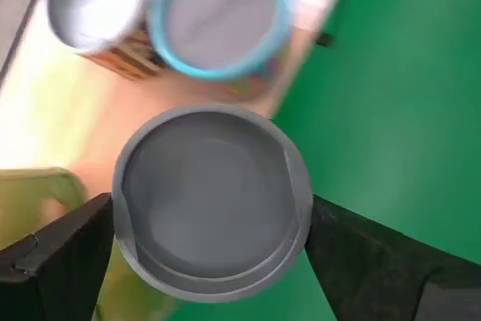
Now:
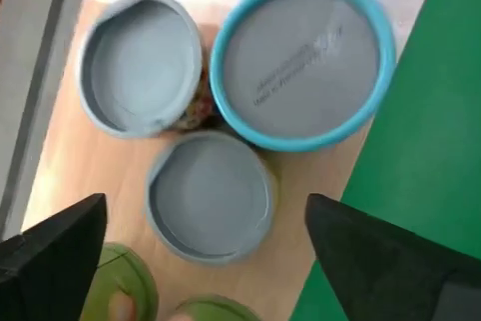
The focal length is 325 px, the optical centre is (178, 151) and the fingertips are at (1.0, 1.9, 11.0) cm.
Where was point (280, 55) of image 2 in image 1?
out of view
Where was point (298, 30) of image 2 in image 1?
out of view
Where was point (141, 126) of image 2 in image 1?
[92, 45]
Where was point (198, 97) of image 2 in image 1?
[143, 27]
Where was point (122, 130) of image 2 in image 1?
[74, 46]
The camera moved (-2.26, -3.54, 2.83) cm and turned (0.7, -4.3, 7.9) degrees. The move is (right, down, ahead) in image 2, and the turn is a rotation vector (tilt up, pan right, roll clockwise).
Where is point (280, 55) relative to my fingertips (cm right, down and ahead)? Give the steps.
Same point in image 1: out of view, so can't triangulate
Estimated depth: about 12.0 cm
Right of the camera = (x - centre x) * depth / focal length = (280 - 178) * 12.0 / 325 = 3.8 cm
Down from the camera = (y - centre y) * depth / focal length = (55 - 151) * 12.0 / 325 = -3.5 cm
From the fingertips = (right, down, depth) - fingertips = (3.8, -3.5, 12.0) - (1.0, 1.9, 11.0) = (2.8, -5.4, 1.0) cm
Would closing now pinch that exact spot? no
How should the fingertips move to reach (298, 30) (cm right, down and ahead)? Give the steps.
Same point in image 1: out of view, so can't triangulate
Estimated depth: about 11.7 cm
Right of the camera = (x - centre x) * depth / focal length = (298 - 178) * 11.7 / 325 = 4.3 cm
Down from the camera = (y - centre y) * depth / focal length = (30 - 151) * 11.7 / 325 = -4.4 cm
From the fingertips = (right, down, depth) - fingertips = (4.3, -4.4, 11.7) - (1.0, 1.9, 11.0) = (3.3, -6.3, 0.7) cm
Would closing now pinch that exact spot? no
